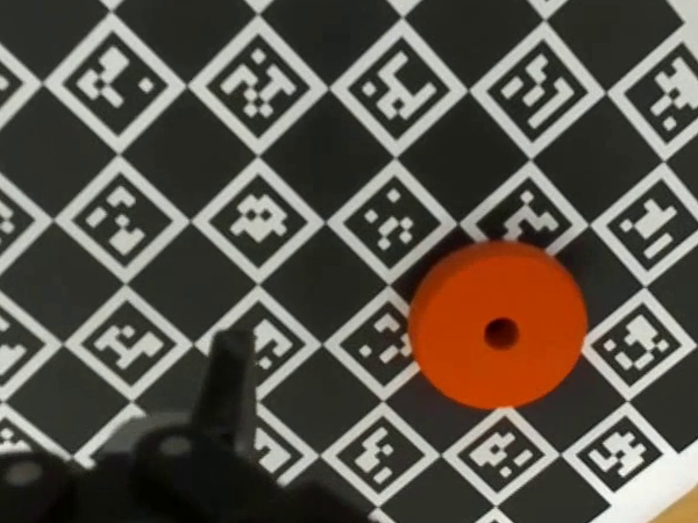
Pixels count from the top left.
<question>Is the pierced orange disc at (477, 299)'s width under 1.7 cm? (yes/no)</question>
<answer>no</answer>
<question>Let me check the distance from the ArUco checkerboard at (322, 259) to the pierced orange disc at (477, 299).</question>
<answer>About 3.4 cm, straight-line.</answer>
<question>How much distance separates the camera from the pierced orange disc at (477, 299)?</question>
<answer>I'd say 17.5 cm.</answer>
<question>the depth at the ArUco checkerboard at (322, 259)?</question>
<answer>Looks like 18.3 cm.</answer>
